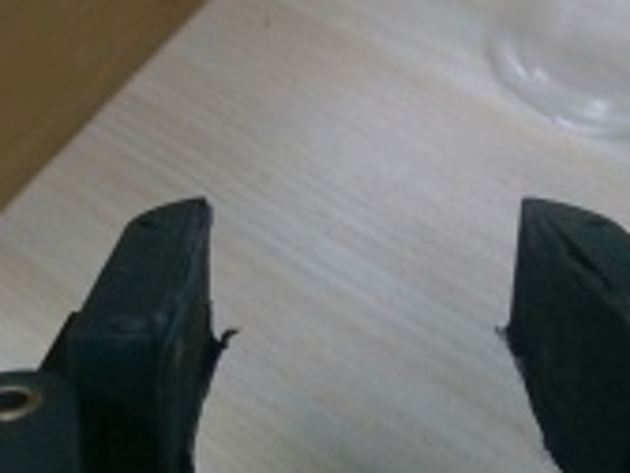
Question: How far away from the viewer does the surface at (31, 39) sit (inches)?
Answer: I'd estimate 5.8 inches.

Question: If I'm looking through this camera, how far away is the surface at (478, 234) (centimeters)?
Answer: The camera is 15.7 centimeters from the surface at (478, 234).

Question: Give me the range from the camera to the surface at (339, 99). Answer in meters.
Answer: Close to 0.174 meters.

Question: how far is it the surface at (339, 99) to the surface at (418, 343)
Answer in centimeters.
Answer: Around 5.7 centimeters.

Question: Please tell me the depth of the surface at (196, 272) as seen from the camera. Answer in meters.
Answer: Looks like 0.087 meters.

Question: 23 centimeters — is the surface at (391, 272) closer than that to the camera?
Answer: yes

